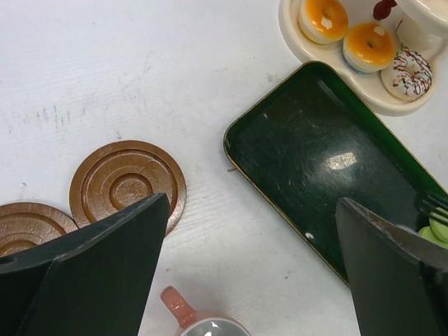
If you had to nudge the white sprinkled donut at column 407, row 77 into the gripper's reach, which direction, right or left, in the camera frame would you nudge it? -> left
Would an on-camera flash light the white sprinkled donut less strongly than the pink cup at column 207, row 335? -> yes
Towing the pink cup and the white sprinkled donut away from the lens together, is the white sprinkled donut the trailing one? -> no
If the box drawn around the pink cup is expanded until it covers the green macaron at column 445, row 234 too, which vertical edge of the box stays where it was, the right or left one? -> left
To swap the places of the pink cup and the green macaron, which way in the image must the green macaron move, right or left? -> left
From the camera's view, which side of the gripper, left or right, is opposite the side the white sprinkled donut is on? -> left
